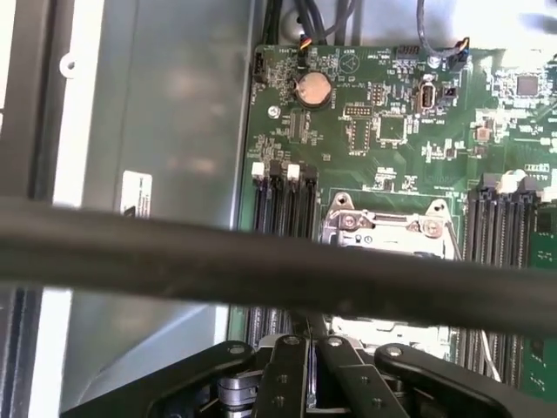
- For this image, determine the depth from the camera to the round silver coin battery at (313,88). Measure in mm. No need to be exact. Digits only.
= 207
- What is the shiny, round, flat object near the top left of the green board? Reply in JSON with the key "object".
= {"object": "coin battery"}
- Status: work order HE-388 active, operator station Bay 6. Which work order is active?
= Work order HE-388.
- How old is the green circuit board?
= I can't tell the circuit board's age from the photo.
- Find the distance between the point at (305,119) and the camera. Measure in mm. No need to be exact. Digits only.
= 212
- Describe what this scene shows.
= A green circuit board with memory slots, small chips and a metal socket frame sits beside a grey metal panel, with some cables along the top. A blurry dark bar crosses the view close to the camera, and a black gripper reaches in from the bottom.
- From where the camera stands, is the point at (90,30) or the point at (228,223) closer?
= point at (90,30)
